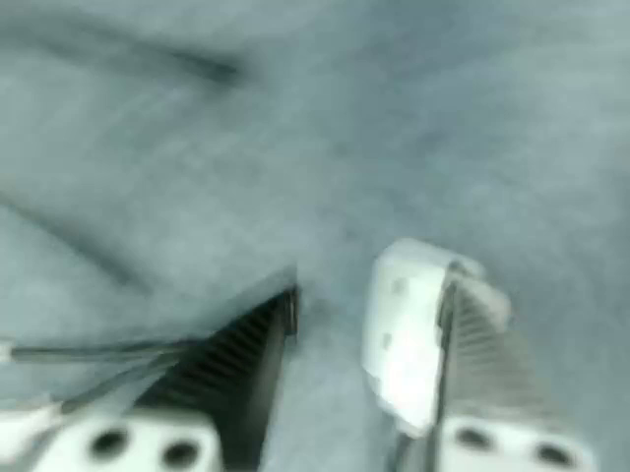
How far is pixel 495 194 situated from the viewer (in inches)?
5.68

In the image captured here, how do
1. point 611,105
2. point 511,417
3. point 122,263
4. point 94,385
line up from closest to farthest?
point 511,417
point 611,105
point 122,263
point 94,385

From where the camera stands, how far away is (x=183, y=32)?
0.134m

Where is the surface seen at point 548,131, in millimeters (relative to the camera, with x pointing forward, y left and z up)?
(136, -71, 32)

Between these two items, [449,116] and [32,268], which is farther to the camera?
[32,268]

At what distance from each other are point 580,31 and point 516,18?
19 millimetres

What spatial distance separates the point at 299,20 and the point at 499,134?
69 millimetres

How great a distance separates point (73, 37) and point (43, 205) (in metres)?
0.059

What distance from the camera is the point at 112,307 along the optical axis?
173mm

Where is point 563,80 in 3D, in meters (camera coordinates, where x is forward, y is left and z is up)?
(0.130, -0.073, 0.045)

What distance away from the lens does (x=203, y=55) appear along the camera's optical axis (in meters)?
0.136

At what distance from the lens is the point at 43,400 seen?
0.194 metres

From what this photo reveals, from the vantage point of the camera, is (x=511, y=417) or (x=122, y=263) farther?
(x=122, y=263)

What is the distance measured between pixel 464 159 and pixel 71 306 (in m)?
0.156

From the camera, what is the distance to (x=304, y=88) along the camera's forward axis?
136 mm

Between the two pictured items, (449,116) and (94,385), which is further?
(94,385)

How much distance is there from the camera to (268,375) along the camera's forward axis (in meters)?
0.105

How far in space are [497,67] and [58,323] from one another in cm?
18.4

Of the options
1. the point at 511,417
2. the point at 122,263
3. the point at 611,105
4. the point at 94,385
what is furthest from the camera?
the point at 94,385

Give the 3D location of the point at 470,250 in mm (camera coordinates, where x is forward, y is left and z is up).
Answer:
(152, -53, -5)

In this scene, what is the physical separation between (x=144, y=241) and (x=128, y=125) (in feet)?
0.135

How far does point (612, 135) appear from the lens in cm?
13.4

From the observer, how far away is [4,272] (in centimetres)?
17.3
